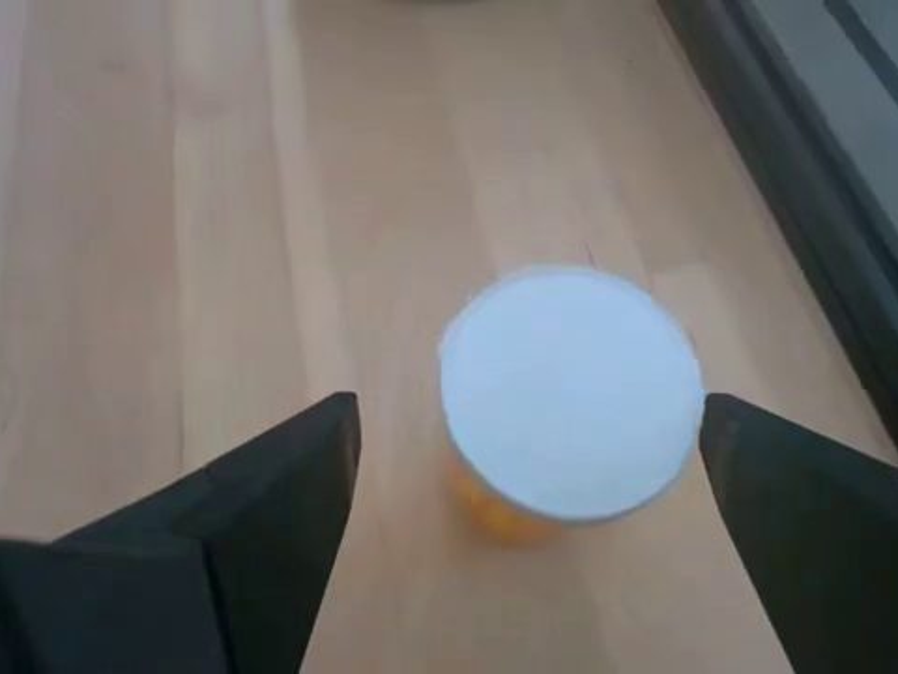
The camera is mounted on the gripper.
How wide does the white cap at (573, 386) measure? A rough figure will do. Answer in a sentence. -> The white cap at (573, 386) has a width of 5 cm.
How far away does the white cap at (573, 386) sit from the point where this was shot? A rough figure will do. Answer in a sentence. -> The range from the camera to the white cap at (573, 386) is 10 cm.
